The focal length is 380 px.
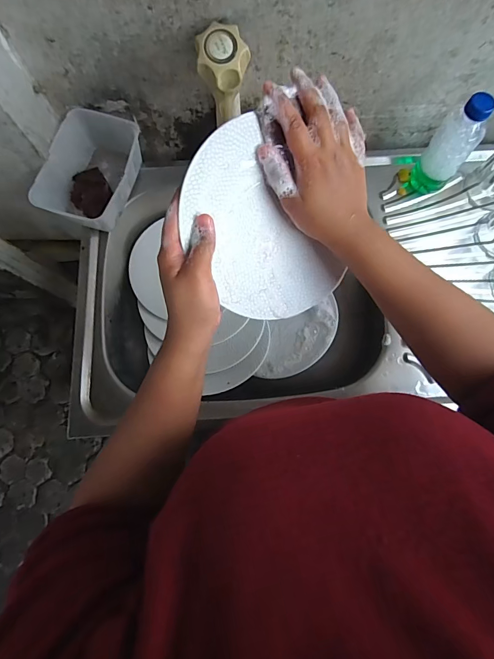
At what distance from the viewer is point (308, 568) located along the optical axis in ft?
0.644

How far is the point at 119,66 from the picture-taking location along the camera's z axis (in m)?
0.490

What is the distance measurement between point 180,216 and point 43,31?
334mm

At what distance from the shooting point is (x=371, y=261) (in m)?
0.361

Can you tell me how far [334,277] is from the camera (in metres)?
0.428

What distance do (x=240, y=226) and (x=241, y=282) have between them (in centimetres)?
5.8

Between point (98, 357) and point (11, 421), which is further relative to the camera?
point (11, 421)

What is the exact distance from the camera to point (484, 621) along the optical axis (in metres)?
0.167

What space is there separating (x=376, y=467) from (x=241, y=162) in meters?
0.287

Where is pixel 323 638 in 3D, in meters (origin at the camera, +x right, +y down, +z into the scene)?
(0.035, 0.137, 0.174)

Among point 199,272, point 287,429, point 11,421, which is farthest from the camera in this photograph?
point 11,421

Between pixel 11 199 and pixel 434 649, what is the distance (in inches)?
30.21

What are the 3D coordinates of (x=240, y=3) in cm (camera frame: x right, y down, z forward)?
(-0.7, -36.8, 40.3)

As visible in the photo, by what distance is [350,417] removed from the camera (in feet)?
0.901

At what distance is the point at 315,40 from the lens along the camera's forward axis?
44.2 centimetres

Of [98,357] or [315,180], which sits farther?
[98,357]

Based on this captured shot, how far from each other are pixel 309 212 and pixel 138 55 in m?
0.332

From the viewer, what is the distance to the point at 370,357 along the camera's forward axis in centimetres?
63.1

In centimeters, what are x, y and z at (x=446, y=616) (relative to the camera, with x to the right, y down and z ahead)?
(9.0, 12.8, 17.1)

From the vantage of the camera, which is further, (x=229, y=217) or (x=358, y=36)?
(x=358, y=36)

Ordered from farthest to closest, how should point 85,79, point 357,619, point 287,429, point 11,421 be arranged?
point 11,421 → point 85,79 → point 287,429 → point 357,619

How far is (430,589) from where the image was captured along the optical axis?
18.1cm

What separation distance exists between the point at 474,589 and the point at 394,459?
0.237 ft
